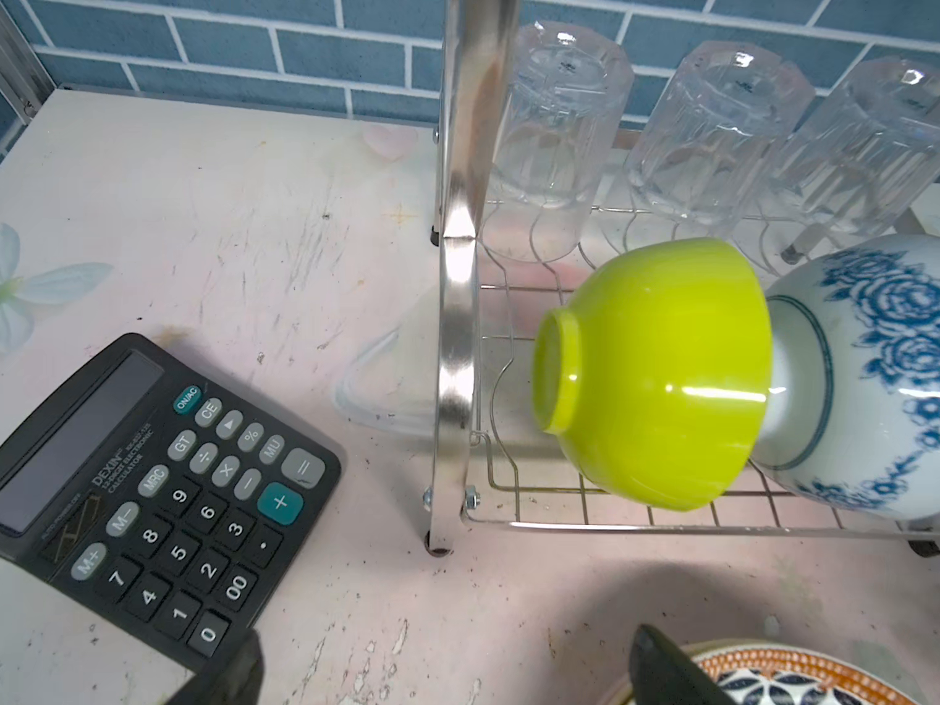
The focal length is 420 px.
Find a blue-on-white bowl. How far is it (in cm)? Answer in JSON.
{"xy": [905, 372], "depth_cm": 14.5}
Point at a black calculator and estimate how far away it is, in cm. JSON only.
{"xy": [148, 489], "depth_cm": 22.2}
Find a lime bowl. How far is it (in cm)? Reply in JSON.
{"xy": [660, 372], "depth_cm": 13.7}
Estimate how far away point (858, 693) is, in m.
0.189
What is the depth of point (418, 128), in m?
0.405
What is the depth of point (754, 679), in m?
0.197
